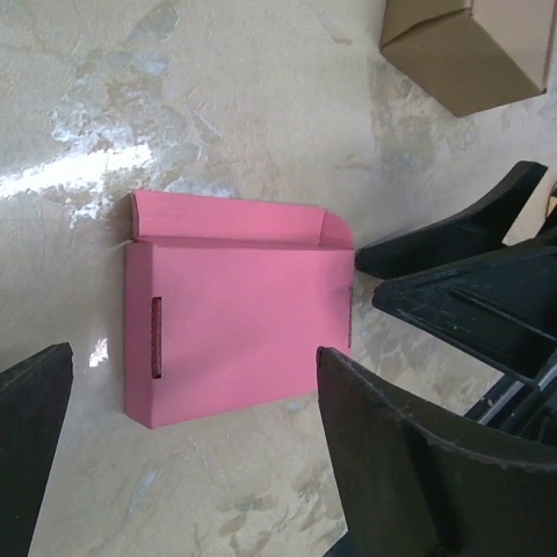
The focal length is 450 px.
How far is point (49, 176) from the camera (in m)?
0.19
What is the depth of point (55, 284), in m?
0.19
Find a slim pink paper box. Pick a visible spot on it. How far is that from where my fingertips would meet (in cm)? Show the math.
Where the fingertips would meet: at (192, 357), depth: about 14.8 cm
Slim pink paper box: at (239, 284), depth: about 21.3 cm
Ahead = object depth - fingertip depth = 21.3 - 14.8 = 6.5 cm
Right of the fingertips: about 1.9 cm
Down from the fingertips: about -2.3 cm
Straight-line distance = sqrt(ahead^2 + right^2 + down^2) = sqrt(6.5^2 + 1.9^2 + (-2.3)^2) = 7.2 cm
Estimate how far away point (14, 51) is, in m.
0.18
